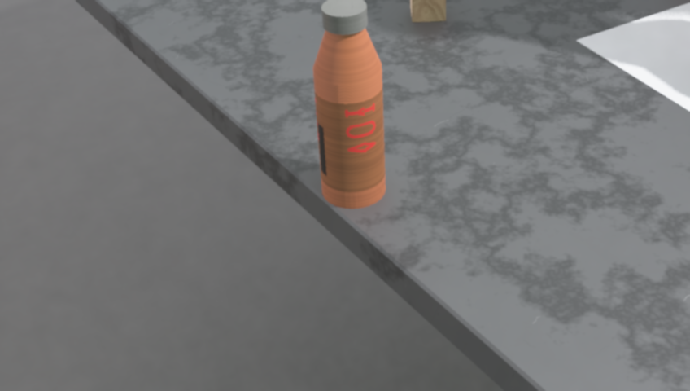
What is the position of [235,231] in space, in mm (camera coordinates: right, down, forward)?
(-193, 64, 1863)

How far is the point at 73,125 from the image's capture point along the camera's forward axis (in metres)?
2.17

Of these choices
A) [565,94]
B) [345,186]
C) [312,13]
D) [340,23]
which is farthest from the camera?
[312,13]

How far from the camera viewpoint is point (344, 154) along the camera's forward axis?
2.427 ft

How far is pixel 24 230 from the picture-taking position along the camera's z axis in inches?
74.61

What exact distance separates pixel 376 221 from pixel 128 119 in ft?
4.97

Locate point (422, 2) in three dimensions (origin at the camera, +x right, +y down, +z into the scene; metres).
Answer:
(0.072, -0.179, 0.985)

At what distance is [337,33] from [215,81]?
10.10 inches

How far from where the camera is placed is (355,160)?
74.2 centimetres

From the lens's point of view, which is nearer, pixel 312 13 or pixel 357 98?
pixel 357 98

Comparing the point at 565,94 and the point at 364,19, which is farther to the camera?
the point at 565,94

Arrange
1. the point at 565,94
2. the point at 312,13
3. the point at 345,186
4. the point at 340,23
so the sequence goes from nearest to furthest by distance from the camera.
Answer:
the point at 340,23, the point at 345,186, the point at 565,94, the point at 312,13

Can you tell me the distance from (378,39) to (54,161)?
4.108ft

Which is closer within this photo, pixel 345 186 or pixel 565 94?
pixel 345 186

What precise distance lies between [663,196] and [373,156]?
0.21 metres

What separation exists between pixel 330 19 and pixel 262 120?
19.6 cm

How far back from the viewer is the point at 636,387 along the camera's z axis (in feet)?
2.02

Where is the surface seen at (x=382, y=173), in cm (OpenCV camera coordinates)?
(2.7, -1.6, 76.7)

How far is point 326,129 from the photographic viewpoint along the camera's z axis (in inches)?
28.92

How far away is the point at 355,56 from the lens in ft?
2.30

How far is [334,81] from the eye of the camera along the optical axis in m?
0.71

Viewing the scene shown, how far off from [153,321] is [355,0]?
1.08 meters

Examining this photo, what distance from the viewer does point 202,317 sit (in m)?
1.69
